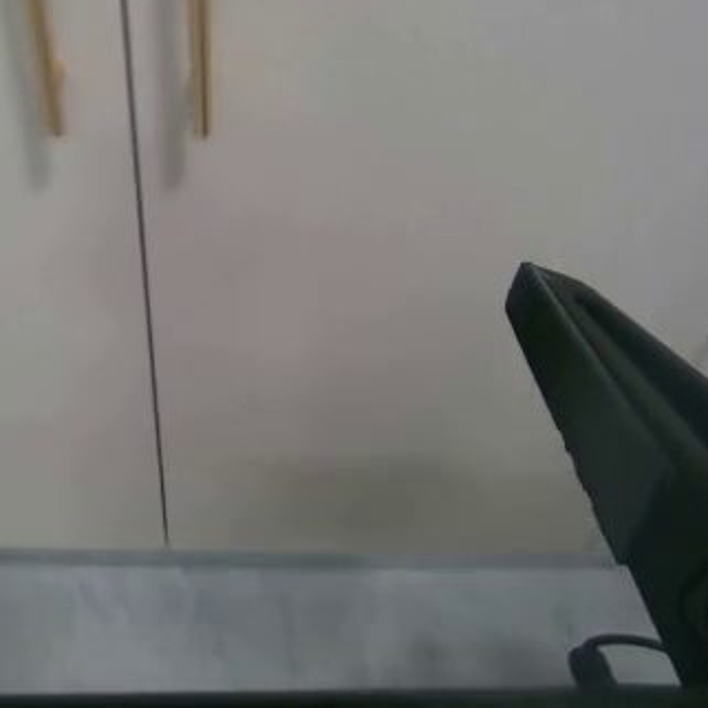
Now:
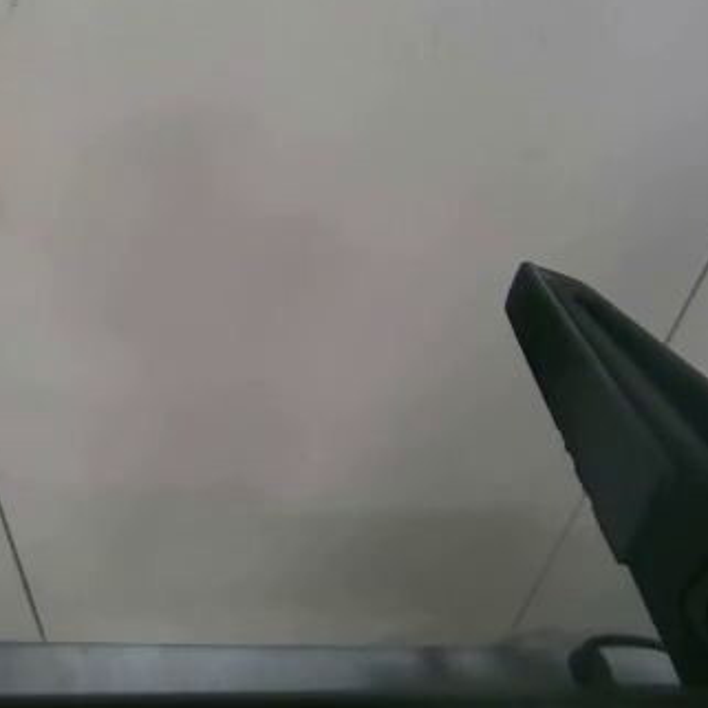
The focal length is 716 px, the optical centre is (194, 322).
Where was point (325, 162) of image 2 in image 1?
[493, 79]
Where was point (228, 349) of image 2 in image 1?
[384, 252]
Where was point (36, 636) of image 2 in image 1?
[160, 542]
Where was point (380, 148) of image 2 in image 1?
[539, 67]
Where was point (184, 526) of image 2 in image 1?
[312, 429]
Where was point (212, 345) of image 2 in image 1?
[371, 248]
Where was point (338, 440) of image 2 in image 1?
[462, 339]
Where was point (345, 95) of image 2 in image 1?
[518, 21]
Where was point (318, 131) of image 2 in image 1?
[492, 52]
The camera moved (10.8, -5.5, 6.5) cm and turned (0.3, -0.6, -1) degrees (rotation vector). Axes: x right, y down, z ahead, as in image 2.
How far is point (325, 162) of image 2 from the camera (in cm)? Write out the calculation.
In image 1: (493, 79)
Lens distortion: small
Without the rotation = (493, 79) rotated by (-0.3, 0.6, 1) degrees = (505, 87)
Shift in x = 505 − 325 = 180 px
Pixels from centre = 505 − 194 = 311 px
Depth = (focal length × move right − pixels from centre × move ahead) / shift = (716 × 10.8 − 311 × 6.5) / 180 = (7732.8 − 2021.5) / 180 = 5711.3 / 180 = 31.7 cm
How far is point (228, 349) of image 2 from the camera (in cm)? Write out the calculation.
In image 1: (384, 252)
Lens distortion: small
Without the rotation = (384, 252) rotated by (-0.3, 0.6, 1) degrees = (393, 259)
Shift in x = 393 − 228 = 165 px
Pixels from centre = 393 − 194 = 199 px
Depth = (focal length × move right − pixels from centre × move ahead) / shift = (716 × 10.8 − 199 × 6.5) / 165 = (7732.8 − 1293.5) / 165 = 6439.3 / 165 = 39.0 cm
